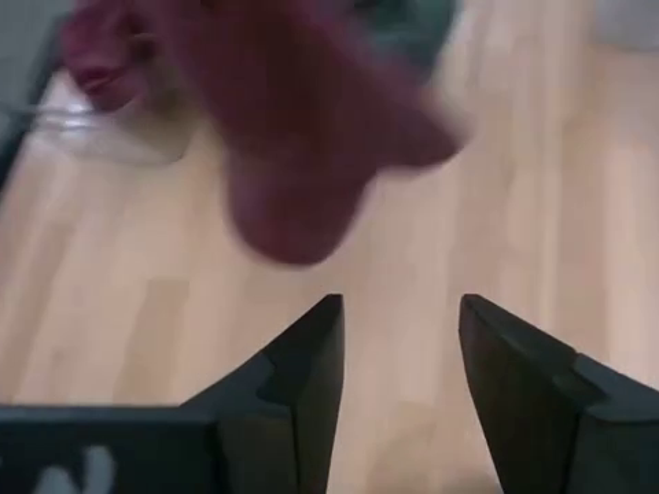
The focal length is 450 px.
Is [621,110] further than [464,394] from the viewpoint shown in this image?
Yes

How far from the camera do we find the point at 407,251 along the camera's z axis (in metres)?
0.433

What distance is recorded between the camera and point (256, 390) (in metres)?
0.063

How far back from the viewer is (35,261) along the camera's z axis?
1.529 ft

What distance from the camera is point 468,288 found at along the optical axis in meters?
0.415

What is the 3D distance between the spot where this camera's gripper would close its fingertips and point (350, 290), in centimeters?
31.8

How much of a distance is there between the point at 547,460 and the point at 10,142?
0.616 m

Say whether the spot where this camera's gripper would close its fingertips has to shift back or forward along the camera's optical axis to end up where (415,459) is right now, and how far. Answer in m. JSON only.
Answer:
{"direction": "forward", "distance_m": 0.263}

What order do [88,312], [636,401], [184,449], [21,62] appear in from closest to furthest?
[184,449] → [636,401] → [88,312] → [21,62]

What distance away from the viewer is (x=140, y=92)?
0.395 meters

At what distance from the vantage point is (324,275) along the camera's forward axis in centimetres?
43.3

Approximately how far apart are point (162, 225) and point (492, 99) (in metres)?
0.374

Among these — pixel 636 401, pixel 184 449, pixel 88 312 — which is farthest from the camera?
pixel 88 312

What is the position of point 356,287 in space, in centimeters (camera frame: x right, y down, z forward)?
(2.6, 3.8, 42.6)

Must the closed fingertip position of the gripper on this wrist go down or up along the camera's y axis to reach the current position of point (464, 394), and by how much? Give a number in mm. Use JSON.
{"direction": "down", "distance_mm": 110}

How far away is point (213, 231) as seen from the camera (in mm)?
459

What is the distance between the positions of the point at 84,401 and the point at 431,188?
1.255 feet

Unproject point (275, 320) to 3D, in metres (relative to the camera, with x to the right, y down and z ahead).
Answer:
(-0.050, 0.068, 0.422)

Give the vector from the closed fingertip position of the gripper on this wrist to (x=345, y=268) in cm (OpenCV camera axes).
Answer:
(0.0, 0.2, 32.5)

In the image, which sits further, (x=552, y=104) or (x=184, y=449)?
(x=552, y=104)

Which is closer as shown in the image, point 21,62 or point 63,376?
point 63,376

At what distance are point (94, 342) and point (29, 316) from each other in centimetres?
7.4

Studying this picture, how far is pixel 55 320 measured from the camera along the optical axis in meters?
0.442

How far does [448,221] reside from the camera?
43.9cm

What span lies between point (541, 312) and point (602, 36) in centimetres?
32.8

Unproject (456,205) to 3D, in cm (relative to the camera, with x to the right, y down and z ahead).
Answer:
(12.7, -4.2, 44.4)
